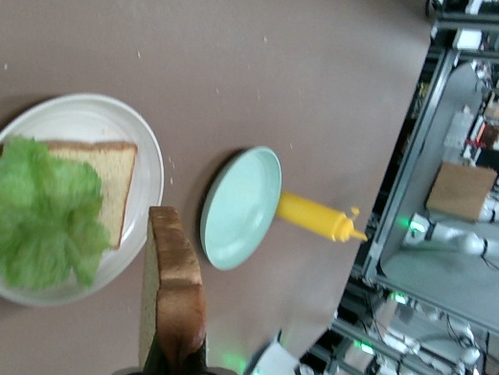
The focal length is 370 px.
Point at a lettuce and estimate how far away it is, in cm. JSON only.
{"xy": [28, 217], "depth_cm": 29.3}
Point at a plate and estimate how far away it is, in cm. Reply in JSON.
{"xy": [143, 174], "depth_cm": 40.7}
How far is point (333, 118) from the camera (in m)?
0.812
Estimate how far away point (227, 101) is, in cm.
50.0
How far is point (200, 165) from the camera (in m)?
0.503
